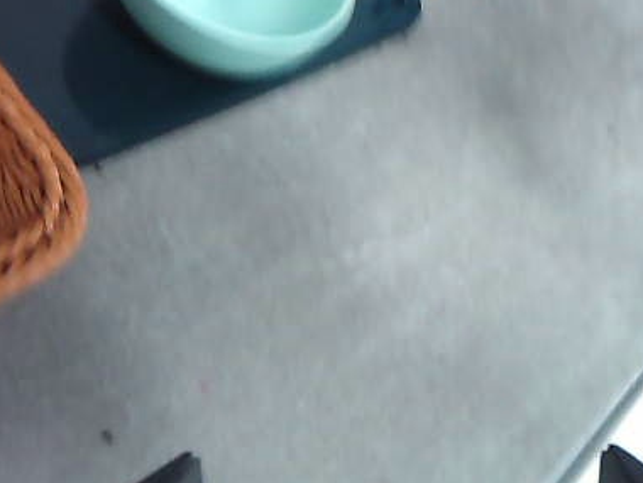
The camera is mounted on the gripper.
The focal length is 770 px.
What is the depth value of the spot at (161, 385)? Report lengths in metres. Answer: 0.331 m.
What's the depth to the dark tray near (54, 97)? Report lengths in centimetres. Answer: 36.7 cm.
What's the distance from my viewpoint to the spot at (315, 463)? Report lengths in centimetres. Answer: 34.1 cm.
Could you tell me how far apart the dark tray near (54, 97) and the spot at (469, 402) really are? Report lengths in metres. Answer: 0.245 m.
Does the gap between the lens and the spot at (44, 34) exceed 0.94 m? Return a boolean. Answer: False
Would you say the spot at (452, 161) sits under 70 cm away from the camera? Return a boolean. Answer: True
